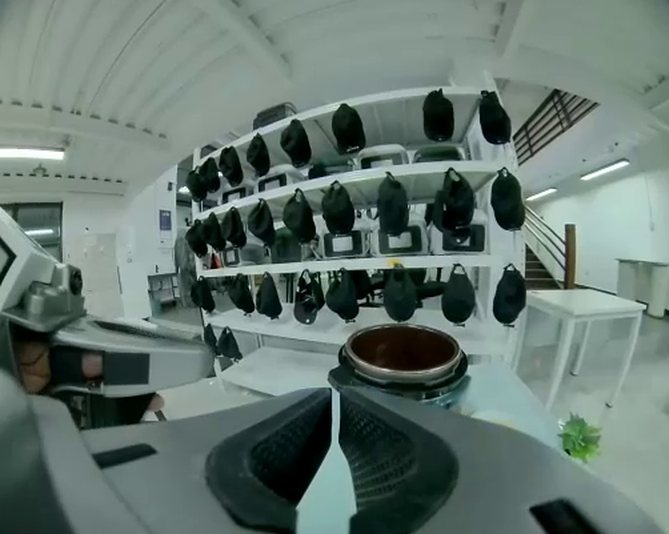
how far past point 393,308 is point 296,264, depth-wise -> I'd say 0.20 meters.
What's the camera depth reading for point 299,341? -> About 1.83 meters.
Distance of point 428,298 from the lens? -> Looks like 1.87 meters.
Which of these is closer to the viewer: point 321,290 or point 177,259? -> Point 321,290 is closer.
I want to know how far point 165,225 is from the camera. -> Roughly 3.57 meters from the viewpoint.
what's the real distance point 165,225 to point 296,264 -> I'd say 4.33 meters.
